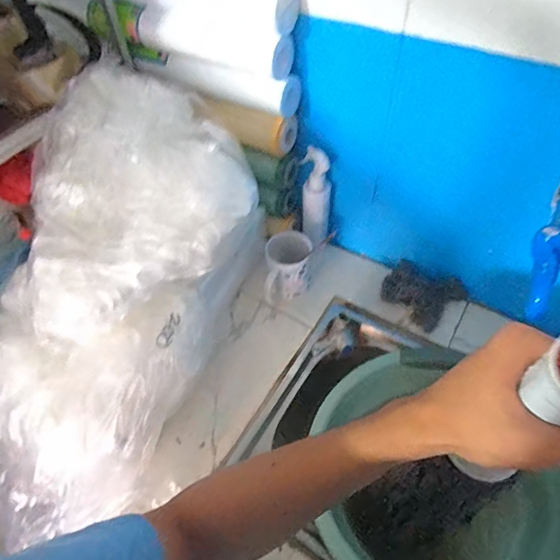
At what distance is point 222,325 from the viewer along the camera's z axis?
0.776m

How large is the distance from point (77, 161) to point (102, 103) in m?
0.084

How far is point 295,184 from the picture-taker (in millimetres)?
784

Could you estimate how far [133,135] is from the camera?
1.812 feet

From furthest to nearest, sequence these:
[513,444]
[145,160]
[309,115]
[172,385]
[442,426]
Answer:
[309,115] > [172,385] > [145,160] > [442,426] > [513,444]

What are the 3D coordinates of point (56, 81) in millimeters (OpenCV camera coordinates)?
(-341, -302, 649)

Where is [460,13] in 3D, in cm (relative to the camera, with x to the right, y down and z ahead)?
(21.6, -31.8, 49.9)

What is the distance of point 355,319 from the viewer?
0.778 m

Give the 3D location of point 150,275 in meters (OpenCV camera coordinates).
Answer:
(-0.160, -0.006, 0.536)

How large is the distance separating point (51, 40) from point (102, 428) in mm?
534

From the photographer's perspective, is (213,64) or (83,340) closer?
(83,340)

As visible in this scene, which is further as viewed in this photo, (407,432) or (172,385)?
(172,385)

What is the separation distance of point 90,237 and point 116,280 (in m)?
0.062

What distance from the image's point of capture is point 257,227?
77.9cm

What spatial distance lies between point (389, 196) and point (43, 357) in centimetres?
58.5

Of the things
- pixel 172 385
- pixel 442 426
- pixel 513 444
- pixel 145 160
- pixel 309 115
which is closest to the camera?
pixel 513 444

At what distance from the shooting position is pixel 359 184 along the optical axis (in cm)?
74.3

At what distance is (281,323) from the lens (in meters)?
0.778

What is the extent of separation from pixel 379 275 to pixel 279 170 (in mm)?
271

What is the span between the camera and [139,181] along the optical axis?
1.711 ft

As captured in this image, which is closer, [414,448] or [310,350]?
[414,448]

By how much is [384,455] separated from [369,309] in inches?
20.25

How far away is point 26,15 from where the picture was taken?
0.573m
